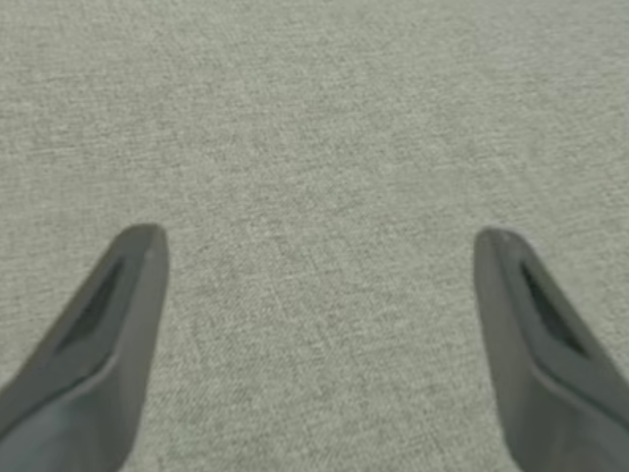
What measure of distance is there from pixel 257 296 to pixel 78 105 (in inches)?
3.42

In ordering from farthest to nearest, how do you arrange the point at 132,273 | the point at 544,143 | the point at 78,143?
the point at 544,143, the point at 78,143, the point at 132,273

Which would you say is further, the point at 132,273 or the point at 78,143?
the point at 78,143

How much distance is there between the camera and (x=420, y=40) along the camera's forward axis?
0.906 ft

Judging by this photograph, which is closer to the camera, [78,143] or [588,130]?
[78,143]

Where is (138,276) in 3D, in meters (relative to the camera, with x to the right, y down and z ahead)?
(-0.021, 0.005, 0.094)

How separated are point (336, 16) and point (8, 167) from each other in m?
0.14

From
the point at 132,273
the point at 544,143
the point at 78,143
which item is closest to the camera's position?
the point at 132,273

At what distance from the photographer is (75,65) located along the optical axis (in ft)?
0.78

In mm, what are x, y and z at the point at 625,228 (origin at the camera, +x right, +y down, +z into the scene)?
(86, -2, 215)

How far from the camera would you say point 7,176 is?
0.20 metres

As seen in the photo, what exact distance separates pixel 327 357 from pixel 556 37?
0.18m

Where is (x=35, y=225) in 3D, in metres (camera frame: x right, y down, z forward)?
(-0.067, -0.003, 0.185)

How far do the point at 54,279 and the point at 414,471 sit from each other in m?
0.09

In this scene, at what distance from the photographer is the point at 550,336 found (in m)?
0.09

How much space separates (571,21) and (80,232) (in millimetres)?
216

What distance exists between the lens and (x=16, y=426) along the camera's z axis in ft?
0.24

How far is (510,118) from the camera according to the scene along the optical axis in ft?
0.81

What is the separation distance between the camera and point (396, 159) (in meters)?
0.22

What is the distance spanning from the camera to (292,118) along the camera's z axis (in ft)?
0.76

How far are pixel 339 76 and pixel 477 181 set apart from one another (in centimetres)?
6.1

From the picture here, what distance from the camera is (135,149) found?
0.21 meters
